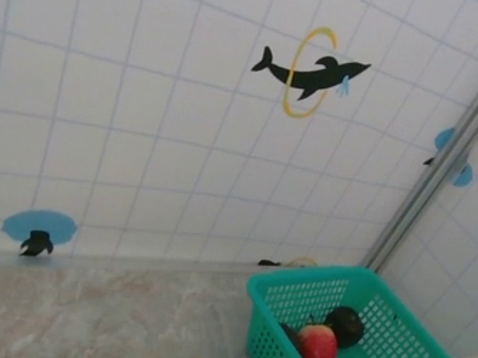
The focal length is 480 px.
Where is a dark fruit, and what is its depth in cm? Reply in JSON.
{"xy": [342, 319], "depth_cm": 72.2}
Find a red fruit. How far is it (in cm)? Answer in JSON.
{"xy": [318, 337], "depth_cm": 66.9}
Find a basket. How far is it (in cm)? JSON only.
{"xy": [398, 356], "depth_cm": 71.7}
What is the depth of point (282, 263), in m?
0.902
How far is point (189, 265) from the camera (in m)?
0.776
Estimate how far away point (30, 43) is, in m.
0.488
